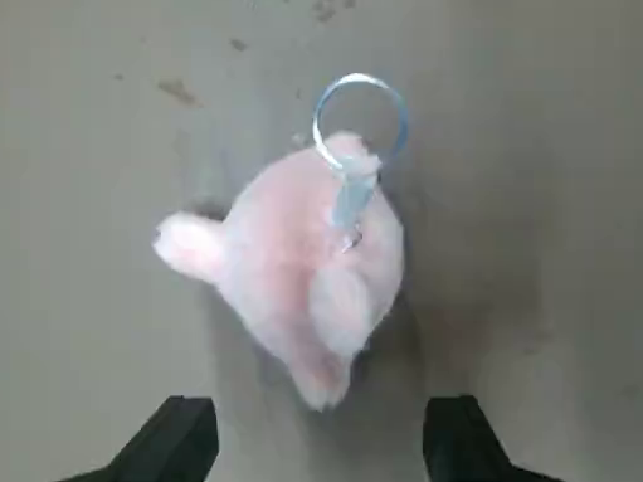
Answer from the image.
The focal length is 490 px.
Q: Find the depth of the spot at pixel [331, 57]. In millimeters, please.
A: about 230 mm
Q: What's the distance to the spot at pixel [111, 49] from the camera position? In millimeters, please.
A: about 240 mm
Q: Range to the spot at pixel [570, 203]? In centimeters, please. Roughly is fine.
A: about 22 cm
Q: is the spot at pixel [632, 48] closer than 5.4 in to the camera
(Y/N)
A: N
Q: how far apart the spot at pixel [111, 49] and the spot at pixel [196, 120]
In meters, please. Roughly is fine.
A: about 0.05 m
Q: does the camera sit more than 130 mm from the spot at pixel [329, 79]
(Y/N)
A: Y
